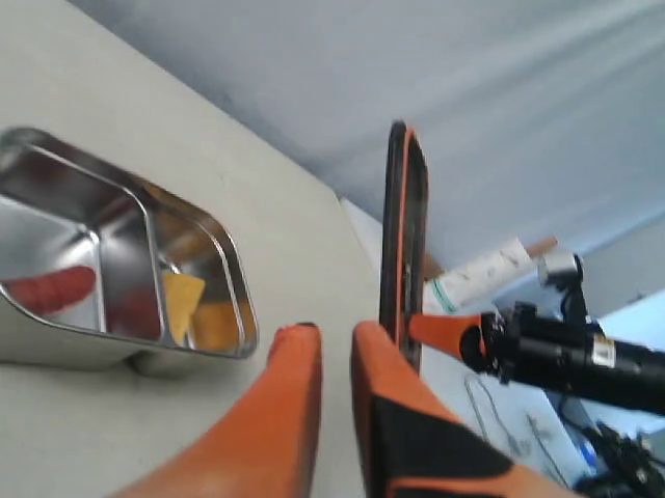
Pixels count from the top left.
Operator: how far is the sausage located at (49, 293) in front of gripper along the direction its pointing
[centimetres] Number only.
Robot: 19.4
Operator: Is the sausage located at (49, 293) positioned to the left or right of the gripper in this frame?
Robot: left
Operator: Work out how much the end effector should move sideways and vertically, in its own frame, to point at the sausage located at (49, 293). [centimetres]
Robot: left by 18.2; down by 8.5
